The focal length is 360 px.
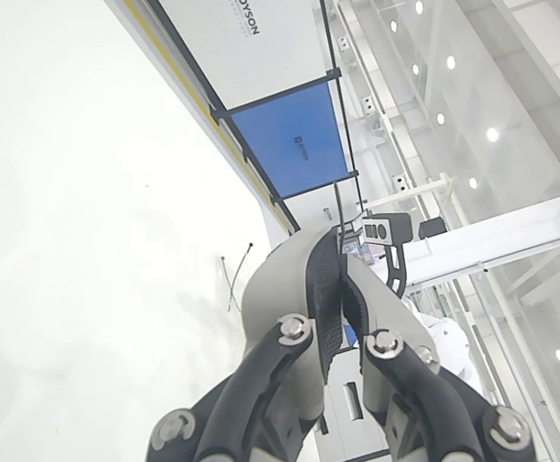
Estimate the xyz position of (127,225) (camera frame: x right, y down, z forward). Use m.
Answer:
(-0.134, -0.004, 0.333)

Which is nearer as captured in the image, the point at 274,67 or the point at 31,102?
the point at 31,102

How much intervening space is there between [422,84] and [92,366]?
6473 mm

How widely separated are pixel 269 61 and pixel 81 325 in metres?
2.595

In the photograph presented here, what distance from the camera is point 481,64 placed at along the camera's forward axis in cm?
428.4

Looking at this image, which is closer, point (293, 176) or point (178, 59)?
point (178, 59)

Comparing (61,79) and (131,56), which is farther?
(131,56)

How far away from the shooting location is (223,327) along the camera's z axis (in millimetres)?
448

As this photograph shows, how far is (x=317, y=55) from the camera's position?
251.3 cm

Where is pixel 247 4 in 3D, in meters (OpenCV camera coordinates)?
(-0.180, -1.332, 2.146)

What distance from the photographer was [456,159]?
526.4 cm

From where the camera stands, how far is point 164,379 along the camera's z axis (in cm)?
30.0

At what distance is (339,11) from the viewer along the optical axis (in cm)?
607.3

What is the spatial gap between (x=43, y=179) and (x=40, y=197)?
0.015 meters

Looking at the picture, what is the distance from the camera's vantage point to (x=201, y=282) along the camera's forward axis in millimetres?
433

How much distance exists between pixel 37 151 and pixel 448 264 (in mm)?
3208

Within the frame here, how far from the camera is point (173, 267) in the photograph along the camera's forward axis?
1.250 ft

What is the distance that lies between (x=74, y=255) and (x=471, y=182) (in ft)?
19.067

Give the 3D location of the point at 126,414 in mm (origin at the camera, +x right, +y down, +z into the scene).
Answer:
(-105, 127, 248)

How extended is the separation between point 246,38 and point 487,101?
3560 mm

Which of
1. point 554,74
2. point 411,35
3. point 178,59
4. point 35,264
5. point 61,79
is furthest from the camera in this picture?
point 411,35

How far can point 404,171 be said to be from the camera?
5.644 m

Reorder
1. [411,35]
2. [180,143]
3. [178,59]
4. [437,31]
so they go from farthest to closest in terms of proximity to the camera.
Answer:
[411,35] → [437,31] → [178,59] → [180,143]
